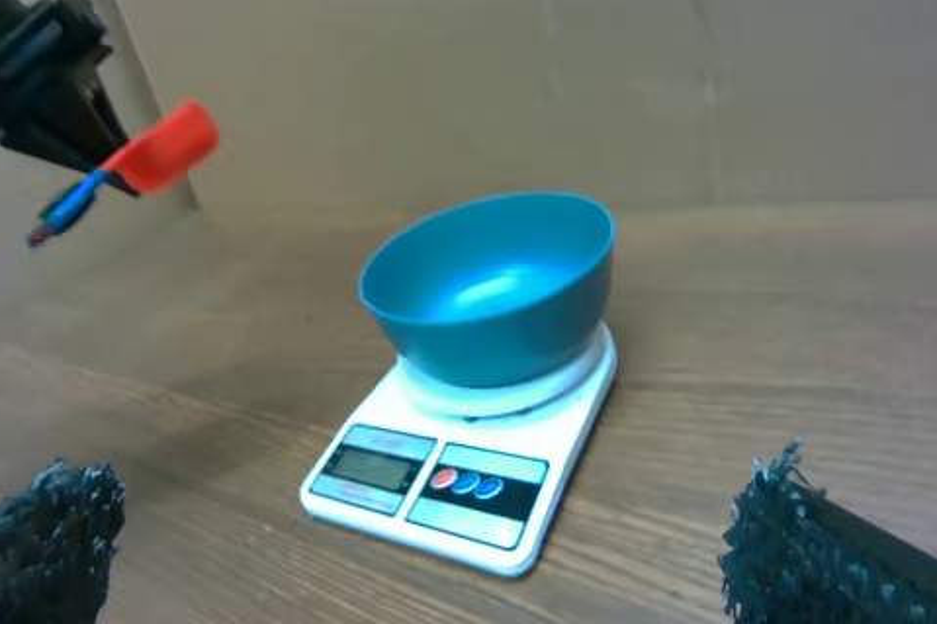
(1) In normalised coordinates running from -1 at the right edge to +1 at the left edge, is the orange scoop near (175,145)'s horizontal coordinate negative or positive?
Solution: Positive.
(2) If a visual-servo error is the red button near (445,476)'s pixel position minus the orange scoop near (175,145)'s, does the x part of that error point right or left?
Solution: Right.
